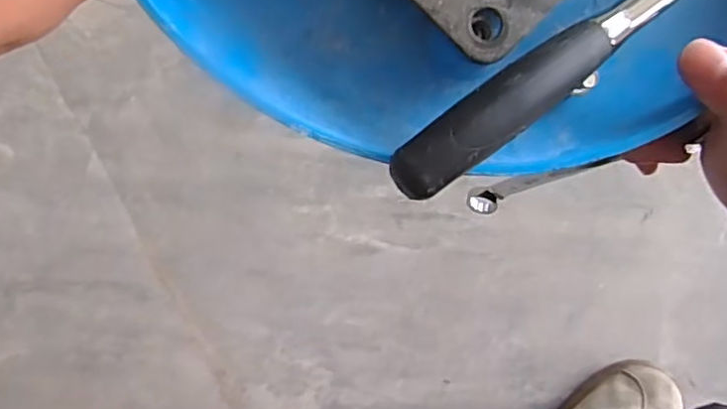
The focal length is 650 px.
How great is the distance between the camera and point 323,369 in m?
0.569

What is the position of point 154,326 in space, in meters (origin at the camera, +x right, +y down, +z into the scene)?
(-0.178, 0.102, 0.560)

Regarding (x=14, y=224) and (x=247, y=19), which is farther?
(x=14, y=224)

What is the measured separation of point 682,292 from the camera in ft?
1.920

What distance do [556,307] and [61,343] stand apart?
16.78 inches

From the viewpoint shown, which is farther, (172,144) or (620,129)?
(172,144)

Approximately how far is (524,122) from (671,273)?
44.7 centimetres

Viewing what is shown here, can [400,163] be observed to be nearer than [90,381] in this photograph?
Yes

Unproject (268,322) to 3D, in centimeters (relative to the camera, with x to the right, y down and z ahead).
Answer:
(-8.1, 9.8, 55.9)

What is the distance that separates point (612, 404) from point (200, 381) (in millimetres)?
342

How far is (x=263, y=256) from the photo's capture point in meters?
0.558

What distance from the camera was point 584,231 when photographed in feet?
1.878

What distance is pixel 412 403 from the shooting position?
572 millimetres

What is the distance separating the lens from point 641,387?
549 millimetres

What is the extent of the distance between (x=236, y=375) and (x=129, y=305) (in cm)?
10.9

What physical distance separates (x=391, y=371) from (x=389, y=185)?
6.32 inches

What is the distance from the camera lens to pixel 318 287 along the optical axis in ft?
1.849

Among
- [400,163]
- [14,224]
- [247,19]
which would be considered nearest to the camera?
[400,163]

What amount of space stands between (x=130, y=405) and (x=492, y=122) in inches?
18.55

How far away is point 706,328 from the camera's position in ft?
1.931

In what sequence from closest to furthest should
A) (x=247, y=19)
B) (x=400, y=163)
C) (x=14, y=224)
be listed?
(x=400, y=163) → (x=247, y=19) → (x=14, y=224)

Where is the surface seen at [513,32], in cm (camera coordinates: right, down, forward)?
(5.2, -6.0, 21.8)

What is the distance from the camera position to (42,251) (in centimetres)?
55.0
